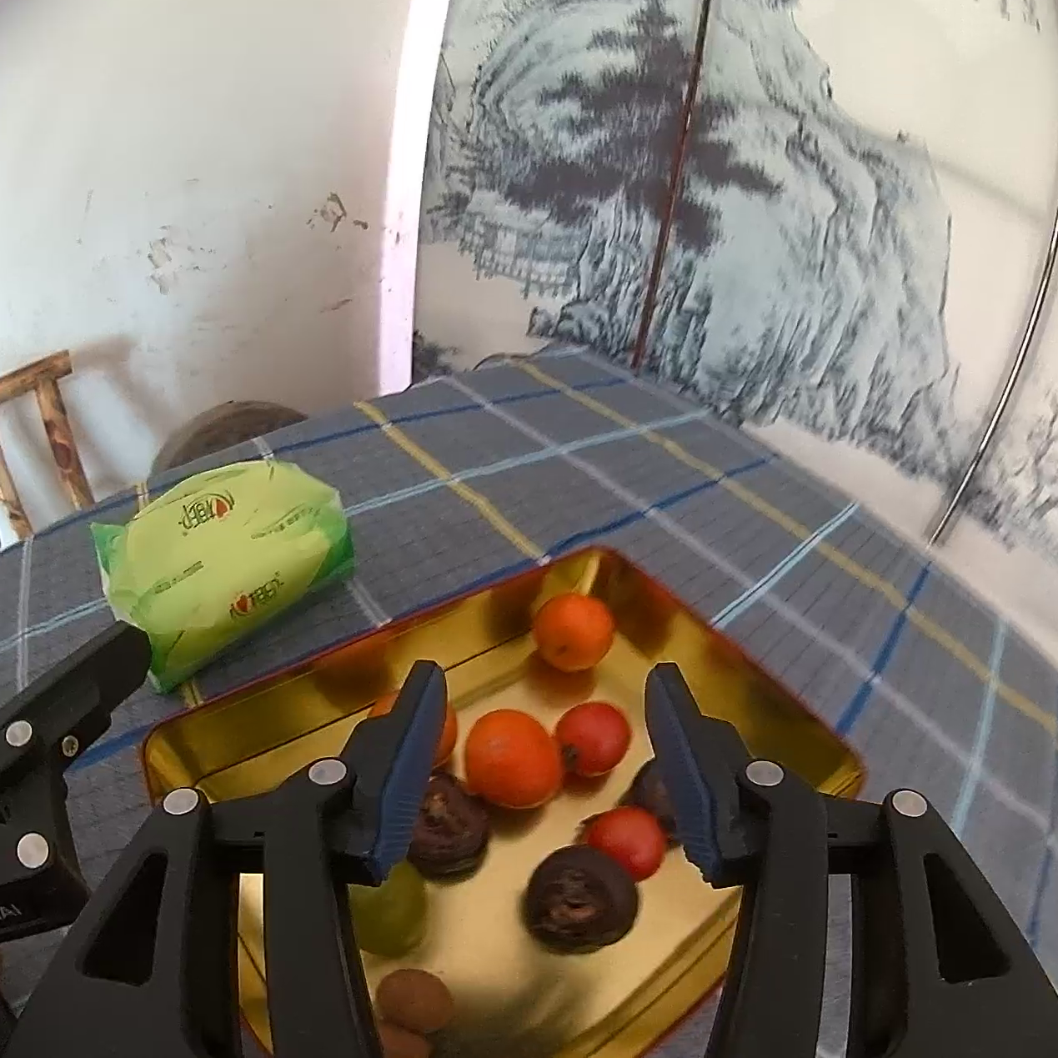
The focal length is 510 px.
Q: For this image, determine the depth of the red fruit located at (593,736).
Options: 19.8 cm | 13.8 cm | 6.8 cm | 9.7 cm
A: 19.8 cm
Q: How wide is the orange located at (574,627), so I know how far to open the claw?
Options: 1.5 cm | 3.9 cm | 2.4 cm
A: 3.9 cm
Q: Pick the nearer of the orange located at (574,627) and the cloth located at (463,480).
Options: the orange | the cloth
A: the orange
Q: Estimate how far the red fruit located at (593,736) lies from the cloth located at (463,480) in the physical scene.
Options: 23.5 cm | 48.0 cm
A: 23.5 cm
